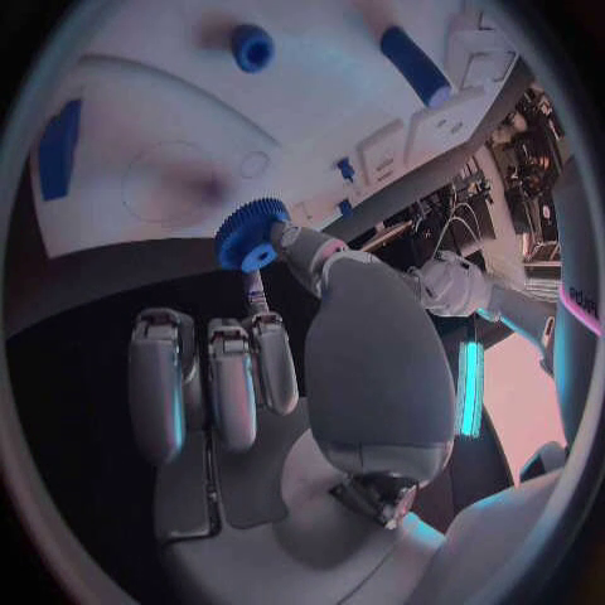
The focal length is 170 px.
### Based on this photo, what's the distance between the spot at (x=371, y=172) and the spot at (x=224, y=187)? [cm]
17.7 centimetres

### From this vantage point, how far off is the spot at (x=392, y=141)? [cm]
13.3 centimetres

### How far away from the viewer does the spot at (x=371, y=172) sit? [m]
0.182 metres

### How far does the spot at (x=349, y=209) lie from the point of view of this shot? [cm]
25.5 centimetres

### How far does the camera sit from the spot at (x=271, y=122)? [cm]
7.8 centimetres

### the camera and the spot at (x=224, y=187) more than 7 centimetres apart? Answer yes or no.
yes

